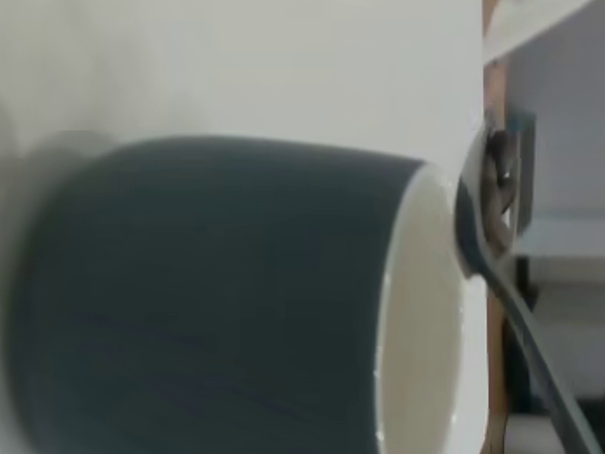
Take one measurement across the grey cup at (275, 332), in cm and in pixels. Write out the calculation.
Real span ≈ 11.1 cm
Edge pixels: (5, 320), (460, 341)
Apparent span = √((460 - 5)² + (341 - 320)²) = 455 px
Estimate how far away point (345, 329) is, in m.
0.209
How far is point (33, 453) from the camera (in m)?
0.266
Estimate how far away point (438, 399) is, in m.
0.257
